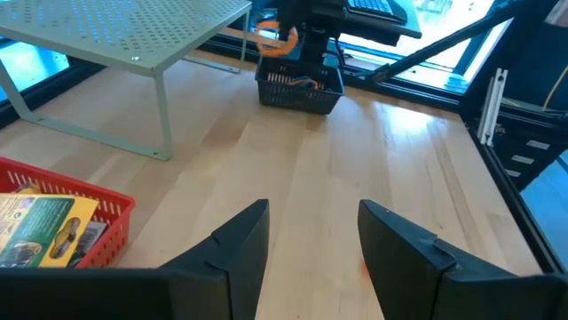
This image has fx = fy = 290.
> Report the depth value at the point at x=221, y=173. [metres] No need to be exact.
0.38 metres
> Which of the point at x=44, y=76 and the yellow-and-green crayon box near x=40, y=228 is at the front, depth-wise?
the yellow-and-green crayon box near x=40, y=228
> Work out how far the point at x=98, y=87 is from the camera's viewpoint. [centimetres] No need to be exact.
48 centimetres
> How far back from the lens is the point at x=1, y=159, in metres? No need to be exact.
0.26 metres
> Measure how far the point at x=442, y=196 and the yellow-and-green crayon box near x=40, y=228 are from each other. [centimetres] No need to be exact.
47 centimetres
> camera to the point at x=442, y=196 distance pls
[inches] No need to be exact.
17 inches
